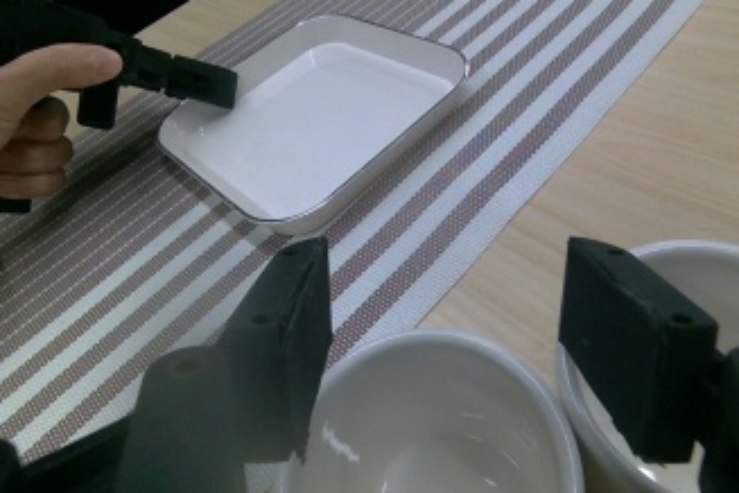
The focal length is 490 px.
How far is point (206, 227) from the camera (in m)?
0.260
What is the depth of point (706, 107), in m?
0.236
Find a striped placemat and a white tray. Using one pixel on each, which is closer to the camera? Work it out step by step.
Striped placemat: at (107, 279), depth ≈ 25.2 cm
White tray: at (349, 84), depth ≈ 31.0 cm
Compare the depths: 25.2 < 31.0
Closer: striped placemat
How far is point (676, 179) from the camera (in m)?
0.214
